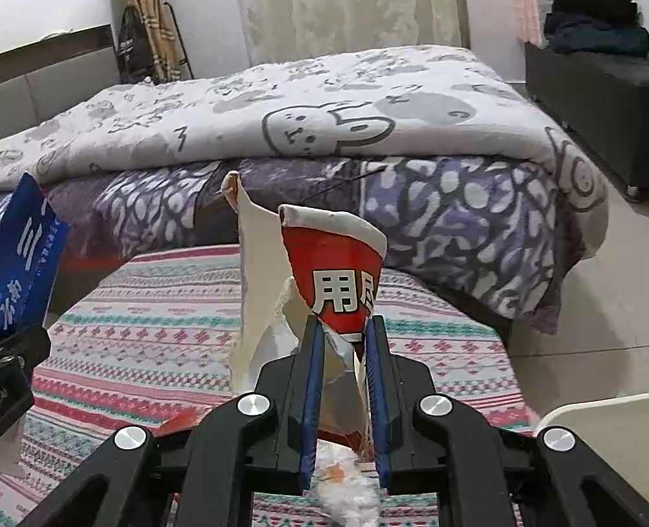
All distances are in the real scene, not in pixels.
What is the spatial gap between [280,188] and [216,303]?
0.191m

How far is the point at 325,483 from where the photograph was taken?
0.255 m

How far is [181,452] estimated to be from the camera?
0.070 meters

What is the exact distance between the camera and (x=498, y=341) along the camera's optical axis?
386mm

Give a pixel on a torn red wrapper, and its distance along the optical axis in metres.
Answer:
[331, 284], 0.116 metres

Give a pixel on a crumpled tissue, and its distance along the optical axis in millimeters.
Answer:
(351, 505), 239 millimeters

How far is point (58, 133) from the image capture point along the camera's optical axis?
1351 mm

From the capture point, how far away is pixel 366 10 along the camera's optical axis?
208.0 cm

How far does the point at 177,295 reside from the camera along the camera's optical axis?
0.510m

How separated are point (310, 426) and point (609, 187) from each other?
1380mm

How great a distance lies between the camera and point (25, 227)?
167mm

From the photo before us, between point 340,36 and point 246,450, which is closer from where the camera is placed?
point 246,450

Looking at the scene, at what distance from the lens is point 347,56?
1.497 metres

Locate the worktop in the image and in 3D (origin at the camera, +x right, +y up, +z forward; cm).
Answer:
(152,326), at (-20.9, -7.9, 45.3)

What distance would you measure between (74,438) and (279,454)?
15.58 inches

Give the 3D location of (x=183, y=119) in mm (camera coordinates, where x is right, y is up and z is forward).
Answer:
(-288, 283, 732)

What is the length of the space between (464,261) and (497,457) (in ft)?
1.506

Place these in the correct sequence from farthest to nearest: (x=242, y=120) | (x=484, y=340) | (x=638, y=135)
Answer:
(x=638, y=135) → (x=242, y=120) → (x=484, y=340)

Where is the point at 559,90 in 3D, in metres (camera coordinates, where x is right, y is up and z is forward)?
(1.044, 0.758, 1.439)

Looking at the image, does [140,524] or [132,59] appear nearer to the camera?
[140,524]
